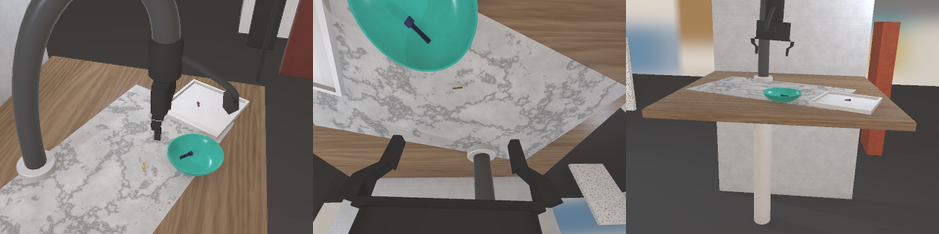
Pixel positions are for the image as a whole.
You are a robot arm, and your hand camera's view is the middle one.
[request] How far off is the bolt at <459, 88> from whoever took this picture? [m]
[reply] 0.270 m from the camera.
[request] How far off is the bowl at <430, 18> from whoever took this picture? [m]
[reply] 0.189 m from the camera.
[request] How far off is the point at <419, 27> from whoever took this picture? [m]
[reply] 0.196 m from the camera.
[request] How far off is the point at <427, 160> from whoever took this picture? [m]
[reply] 0.504 m from the camera.
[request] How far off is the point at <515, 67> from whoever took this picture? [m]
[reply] 0.249 m from the camera.
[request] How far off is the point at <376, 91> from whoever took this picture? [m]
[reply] 0.277 m from the camera.
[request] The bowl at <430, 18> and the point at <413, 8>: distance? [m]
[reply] ~0.023 m
